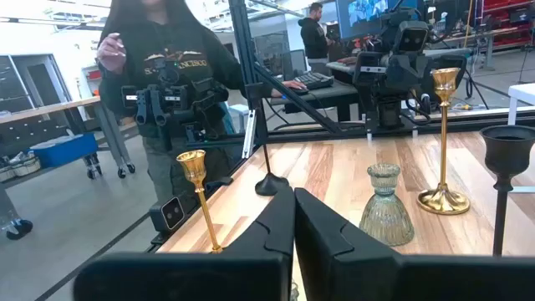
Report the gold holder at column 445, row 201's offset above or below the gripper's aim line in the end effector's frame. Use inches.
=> 6.0 inches down
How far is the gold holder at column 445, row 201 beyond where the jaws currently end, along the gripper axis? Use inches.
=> roughly 9.8 inches
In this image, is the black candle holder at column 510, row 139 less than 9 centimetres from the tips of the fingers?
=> no
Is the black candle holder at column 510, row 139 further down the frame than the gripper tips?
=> no
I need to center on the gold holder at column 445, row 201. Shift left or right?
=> right
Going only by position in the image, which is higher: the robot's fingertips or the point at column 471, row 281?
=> the robot's fingertips
